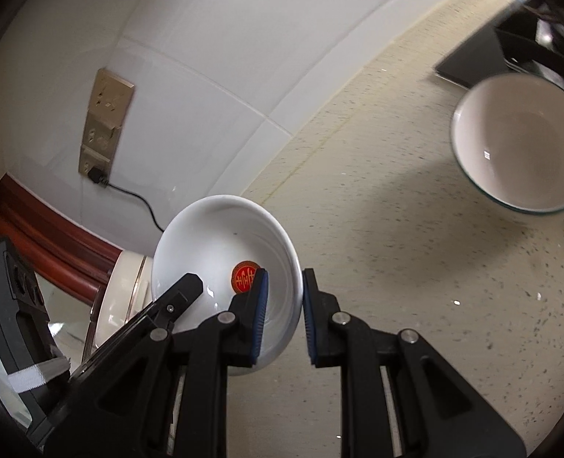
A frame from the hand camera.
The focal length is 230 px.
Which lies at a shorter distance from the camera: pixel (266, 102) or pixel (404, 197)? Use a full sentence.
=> Looking at pixel (266, 102) and pixel (404, 197), what sits nearer the lens is pixel (404, 197).
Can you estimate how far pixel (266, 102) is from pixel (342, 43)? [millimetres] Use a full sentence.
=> The real-world distance between pixel (342, 43) and pixel (266, 102) is approximately 129mm.
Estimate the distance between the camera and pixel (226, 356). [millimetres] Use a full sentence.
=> From the lens, pixel (226, 356) is about 68mm away.
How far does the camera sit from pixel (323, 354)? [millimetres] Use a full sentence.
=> The camera is separated from pixel (323, 354) by 67mm.
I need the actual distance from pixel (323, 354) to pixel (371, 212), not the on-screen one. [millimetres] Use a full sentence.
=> Pixel (323, 354) and pixel (371, 212) are 154mm apart.
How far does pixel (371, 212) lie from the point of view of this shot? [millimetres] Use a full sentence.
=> The distance between the camera and pixel (371, 212) comes out to 194mm.
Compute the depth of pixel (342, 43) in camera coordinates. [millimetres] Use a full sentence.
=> Pixel (342, 43) appears at a camera distance of 201mm.
